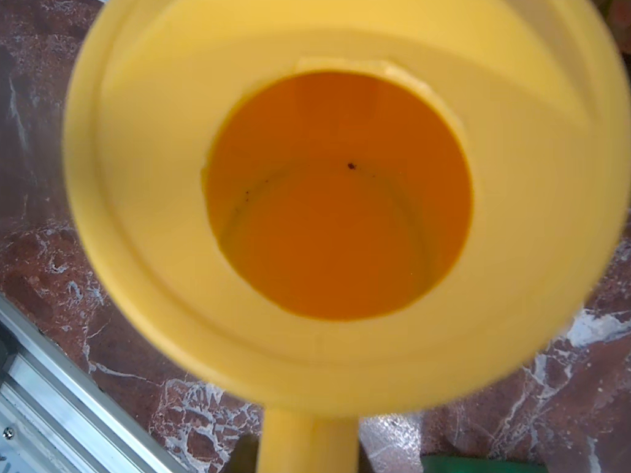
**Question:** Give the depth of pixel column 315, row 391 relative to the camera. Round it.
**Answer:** 6cm

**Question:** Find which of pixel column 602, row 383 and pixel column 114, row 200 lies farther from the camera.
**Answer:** pixel column 602, row 383

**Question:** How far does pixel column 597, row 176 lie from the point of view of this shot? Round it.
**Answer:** 6cm

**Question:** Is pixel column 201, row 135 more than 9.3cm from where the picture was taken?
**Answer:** no

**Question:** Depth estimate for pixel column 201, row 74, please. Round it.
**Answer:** 7cm

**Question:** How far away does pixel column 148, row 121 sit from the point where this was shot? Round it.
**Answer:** 7cm

